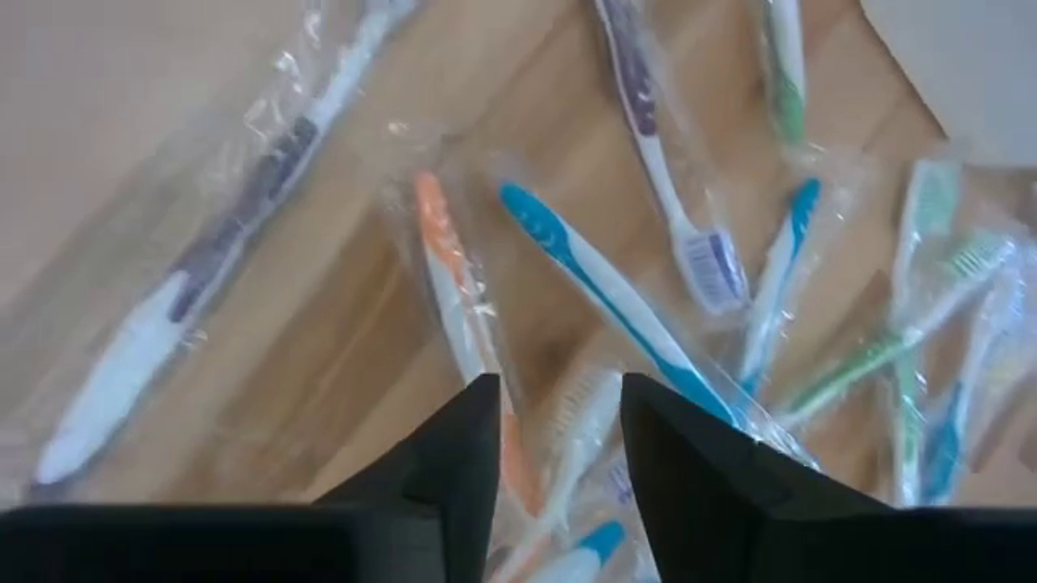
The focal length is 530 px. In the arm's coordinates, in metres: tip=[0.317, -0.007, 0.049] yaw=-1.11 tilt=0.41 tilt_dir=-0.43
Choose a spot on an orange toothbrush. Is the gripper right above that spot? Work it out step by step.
Orange toothbrush: pixel (462, 300)
Going straight down, the gripper lands at: (493, 340)
Error right in the picture ≈ -0.009 m
Error up in the picture ≈ 0.013 m
Picture right, in the arm's axes = (cos(yaw), sin(yaw)) = (cos(-1.11), sin(-1.11)) = (0.445, -0.896)
Picture up, in the arm's axes = (-sin(yaw), cos(yaw)) = (0.896, 0.445)
Move = error right × picture right + error up × picture up = -0.009 × (0.445, -0.896) + 0.013 × (0.896, 0.445) = (0.008, 0.014) m
New position = tip + move = (0.317, -0.007) + (0.008, 0.014) = (0.325, 0.007) m
Length of the move = √(0.008² + 0.014²) = 0.016 m
Lined up (within 0.02 m)? 0.016 < 0.02, so yes
